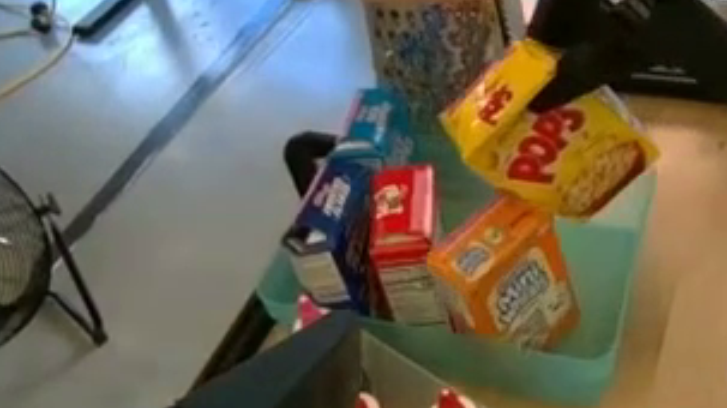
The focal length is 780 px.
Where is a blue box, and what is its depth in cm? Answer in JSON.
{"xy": [325, 238], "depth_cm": 48.3}
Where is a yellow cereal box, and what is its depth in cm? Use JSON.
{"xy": [569, 154], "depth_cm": 46.5}
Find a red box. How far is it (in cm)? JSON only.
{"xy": [404, 205], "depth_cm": 49.5}
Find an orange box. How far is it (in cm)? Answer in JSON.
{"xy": [500, 265], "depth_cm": 46.5}
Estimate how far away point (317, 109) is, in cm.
228.4
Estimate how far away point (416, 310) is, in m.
0.51
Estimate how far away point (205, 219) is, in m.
2.00
